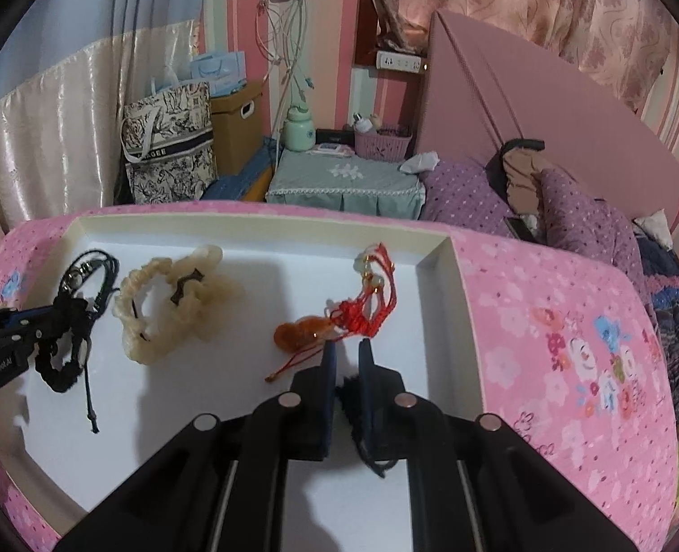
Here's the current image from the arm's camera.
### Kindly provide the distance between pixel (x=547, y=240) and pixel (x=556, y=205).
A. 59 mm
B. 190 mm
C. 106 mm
C

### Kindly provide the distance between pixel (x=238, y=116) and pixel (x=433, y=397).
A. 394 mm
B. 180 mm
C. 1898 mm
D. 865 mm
D

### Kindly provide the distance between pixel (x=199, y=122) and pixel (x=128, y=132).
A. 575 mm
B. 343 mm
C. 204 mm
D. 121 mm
C

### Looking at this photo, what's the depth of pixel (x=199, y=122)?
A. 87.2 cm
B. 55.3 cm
B

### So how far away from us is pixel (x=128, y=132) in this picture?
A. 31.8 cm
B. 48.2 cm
B

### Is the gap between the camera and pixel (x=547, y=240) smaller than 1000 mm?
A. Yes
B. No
A

